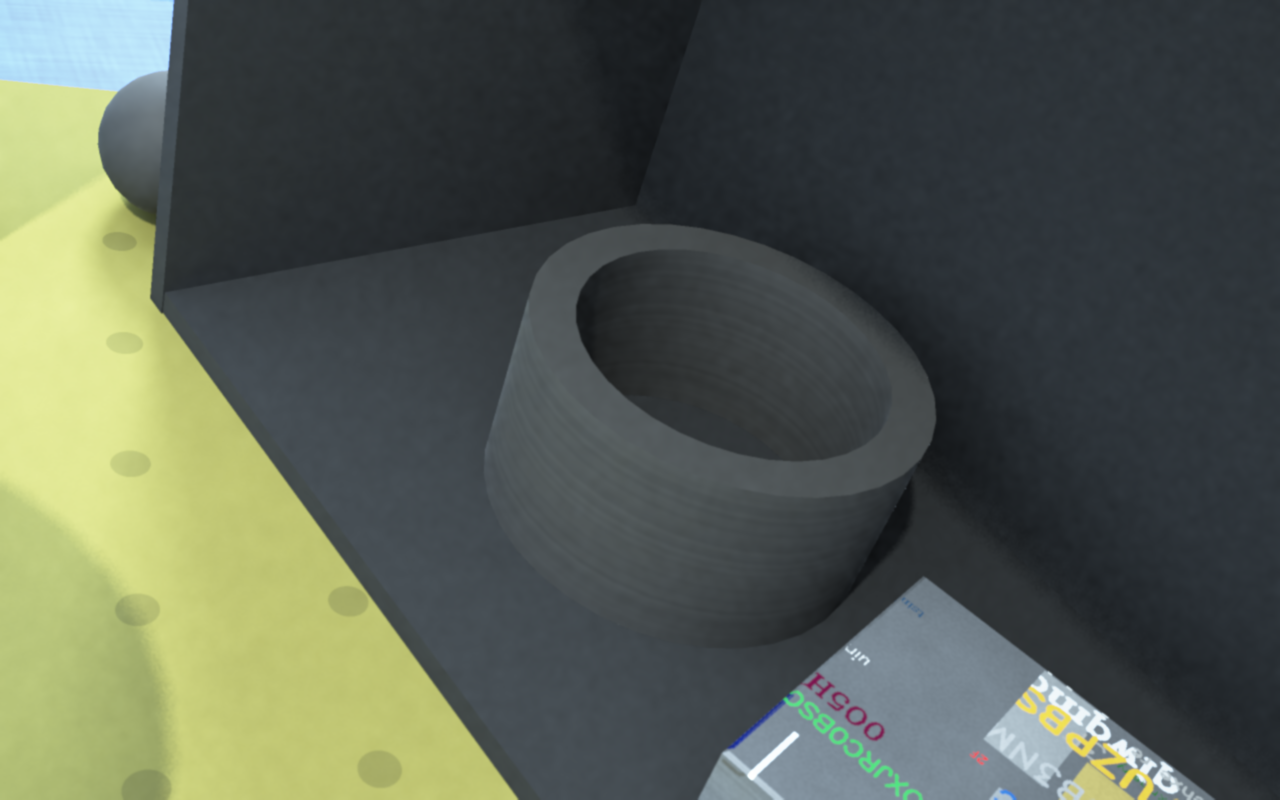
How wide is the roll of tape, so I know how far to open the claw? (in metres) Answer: Around 0.091 meters
